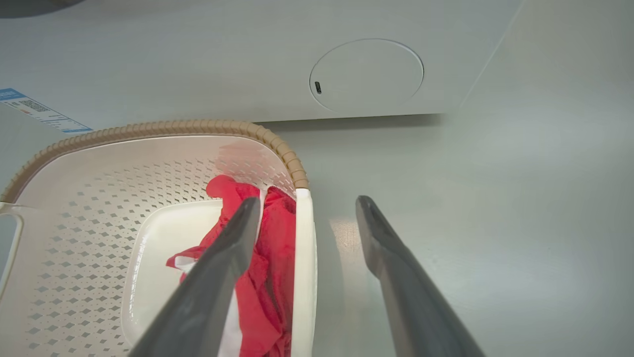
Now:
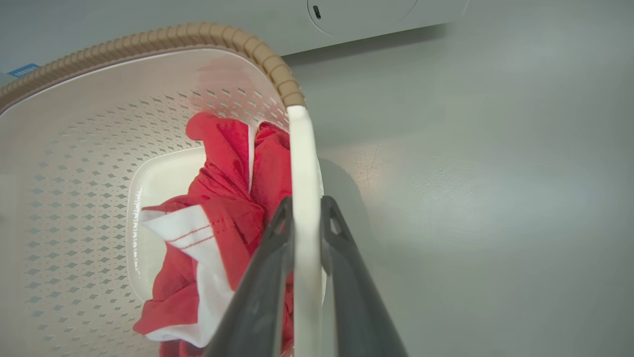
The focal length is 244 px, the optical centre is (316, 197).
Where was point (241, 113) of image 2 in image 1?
[254, 178]
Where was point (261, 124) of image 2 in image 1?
[270, 188]
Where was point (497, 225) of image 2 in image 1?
[464, 288]
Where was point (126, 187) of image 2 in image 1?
[135, 230]
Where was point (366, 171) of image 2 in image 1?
[354, 234]
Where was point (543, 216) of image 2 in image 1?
[501, 282]
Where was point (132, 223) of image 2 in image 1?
[134, 265]
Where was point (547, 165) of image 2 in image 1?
[501, 239]
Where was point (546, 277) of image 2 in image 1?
[507, 337]
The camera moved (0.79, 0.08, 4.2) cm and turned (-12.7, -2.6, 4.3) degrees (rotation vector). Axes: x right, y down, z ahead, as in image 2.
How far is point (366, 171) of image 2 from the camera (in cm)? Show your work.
Match in image 1: (354, 234)
Lens distortion: small
With the camera's turn undone = (354, 234) rotated by (12.7, 2.6, -4.3) degrees = (366, 176)
Disparity in y = 176 − 171 = 5 px, too small to triangulate
Estimated depth ≈ 24.8 cm
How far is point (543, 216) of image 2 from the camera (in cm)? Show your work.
Match in image 1: (501, 282)
Lens distortion: too large to triangulate
Estimated depth ≈ 20.4 cm
